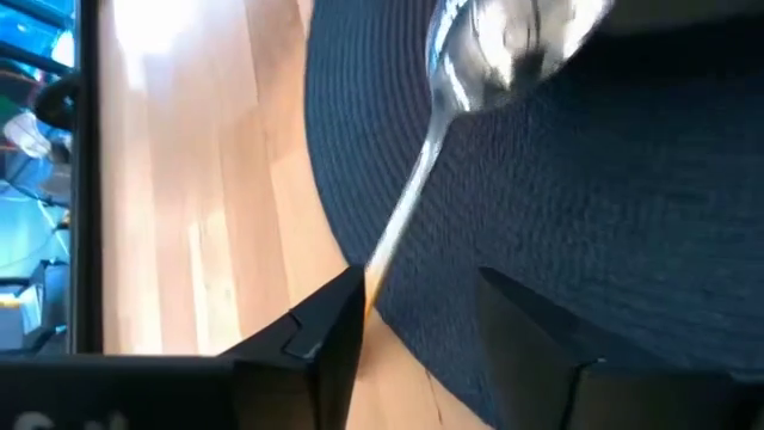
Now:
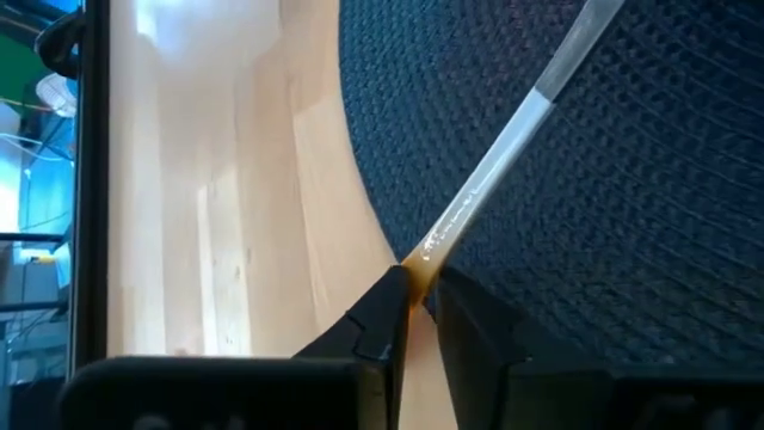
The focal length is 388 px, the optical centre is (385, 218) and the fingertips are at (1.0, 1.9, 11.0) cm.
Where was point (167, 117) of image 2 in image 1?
[159, 164]
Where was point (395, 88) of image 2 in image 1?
[347, 144]
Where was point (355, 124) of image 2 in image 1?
[318, 172]
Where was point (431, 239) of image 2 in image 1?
[376, 254]
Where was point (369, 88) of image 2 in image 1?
[328, 144]
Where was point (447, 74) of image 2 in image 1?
[383, 136]
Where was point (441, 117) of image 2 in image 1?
[379, 166]
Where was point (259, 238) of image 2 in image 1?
[246, 266]
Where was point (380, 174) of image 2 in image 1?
[340, 211]
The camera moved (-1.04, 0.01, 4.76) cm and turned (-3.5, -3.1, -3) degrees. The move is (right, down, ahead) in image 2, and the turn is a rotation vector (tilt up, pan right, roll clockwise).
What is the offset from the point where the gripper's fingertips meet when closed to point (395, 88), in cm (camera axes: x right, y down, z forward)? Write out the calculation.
Same point in image 1: (347, 144)
Lens distortion: small
Corrected for the turn = (347, 144) rotated by (3.5, 3.1, 3) degrees = (372, 118)
Shift in y = 118 − 88 = 30 px
Pixels from centre = 118 − 218 = -100 px
Depth = (focal length × move down − pixels from centre × move ahead) ÷ shift = (388 × 0.01 − (-100) × 4.76) ÷ 30 = (3.88 − (-476)) ÷ 30 = 479.88 ÷ 30 = 16.0 cm
Right of the camera = (x − centre x) × depth ÷ focal length = (395 − 385) × 16.0 ÷ 388 = 0.4 cm
Down from the camera = (y − centre y) × depth ÷ focal length = (88 − 218) × 16.0 ÷ 388 = -5.4 cm
Offset = (right, down, depth) − fingertips = (0.4, -5.4, 16.0) − (1.0, 1.9, 11.0) = (-0.6, -7.3, 5.0) cm
Between the fingers? no
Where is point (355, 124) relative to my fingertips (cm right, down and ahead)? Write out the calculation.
Same point in image 1: (318, 172)
Lens distortion: small
Corrected for the turn = (318, 172) rotated by (3.5, 3.1, 3) degrees = (342, 145)
Shift in y = 145 − 124 = 21 px
Pixels from centre = 145 − 218 = -73 px
Depth = (focal length × move down − pixels from centre × move ahead) ÷ shift = (388 × 0.01 − (-73) × 4.76) ÷ 21 = (3.88 − (-347.48)) ÷ 21 = 351.36 ÷ 21 = 16.7 cm
Right of the camera = (x − centre x) × depth ÷ focal length = (355 − 385) × 16.7 ÷ 388 = -1.3 cm
Down from the camera = (y − centre y) × depth ÷ focal length = (124 − 218) × 16.7 ÷ 388 = -4.0 cm
Offset = (right, down, depth) − fingertips = (-1.3, -4.0, 16.7) − (1.0, 1.9, 11.0) = (-2.3, -5.9, 5.7) cm
Between the fingers? no
